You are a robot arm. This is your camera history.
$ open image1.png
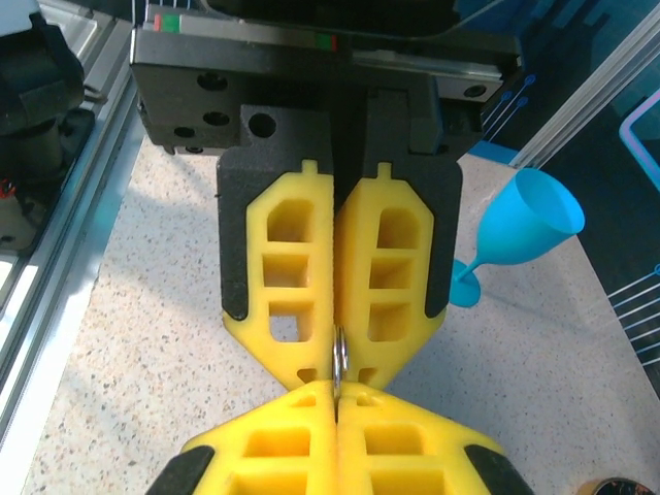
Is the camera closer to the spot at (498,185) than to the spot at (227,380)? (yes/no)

no

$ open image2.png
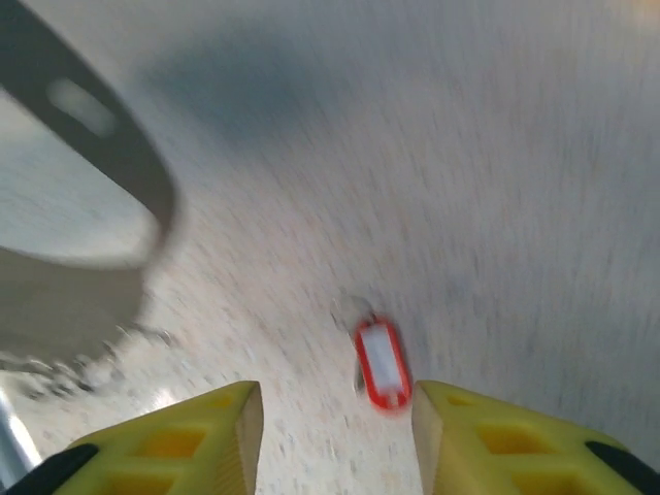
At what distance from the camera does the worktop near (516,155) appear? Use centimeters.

23.4 centimeters

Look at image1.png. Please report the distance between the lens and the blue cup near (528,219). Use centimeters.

38.0 centimeters

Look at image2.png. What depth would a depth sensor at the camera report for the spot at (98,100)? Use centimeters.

33.7 centimeters

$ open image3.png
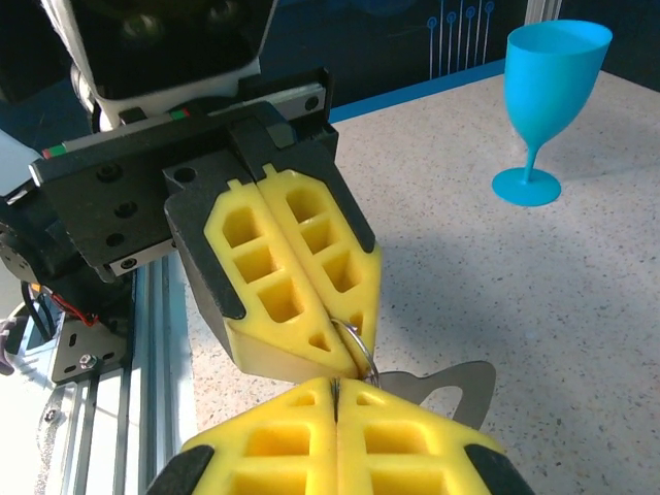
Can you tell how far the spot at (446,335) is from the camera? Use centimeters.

34.7 centimeters

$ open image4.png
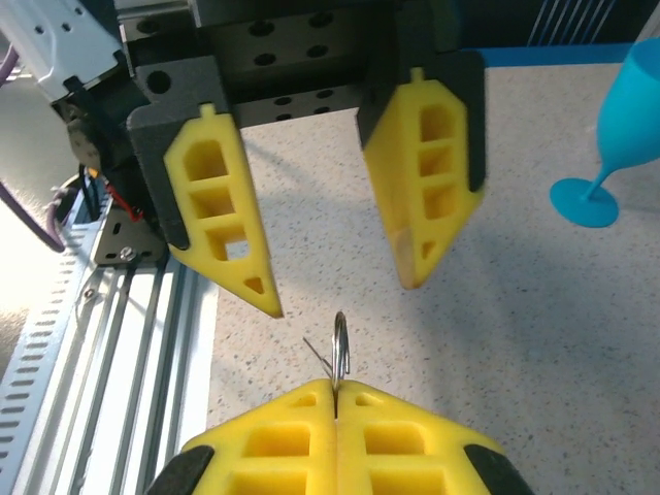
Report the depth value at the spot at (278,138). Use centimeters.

52.0 centimeters

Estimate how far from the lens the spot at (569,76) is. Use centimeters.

61.1 centimeters

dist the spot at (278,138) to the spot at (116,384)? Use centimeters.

33.6 centimeters

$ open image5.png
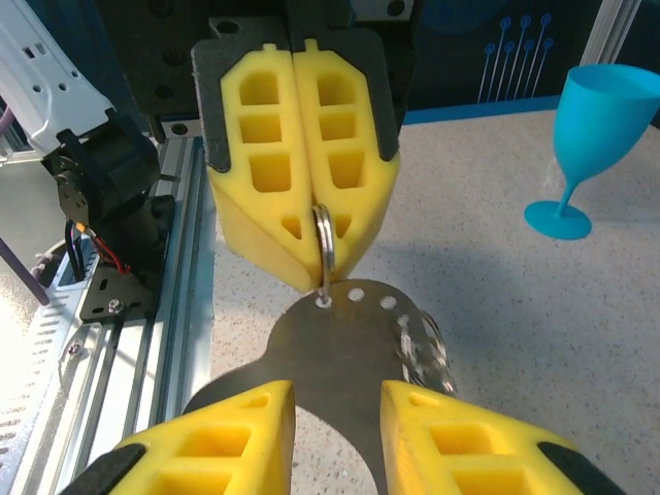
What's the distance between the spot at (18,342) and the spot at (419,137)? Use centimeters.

57.9 centimeters

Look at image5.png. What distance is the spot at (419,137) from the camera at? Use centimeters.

64.8 centimeters

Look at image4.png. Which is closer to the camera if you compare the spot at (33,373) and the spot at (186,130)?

the spot at (186,130)

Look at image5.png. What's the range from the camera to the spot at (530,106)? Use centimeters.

74.3 centimeters

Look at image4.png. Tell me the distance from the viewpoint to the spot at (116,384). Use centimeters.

33.6 centimeters

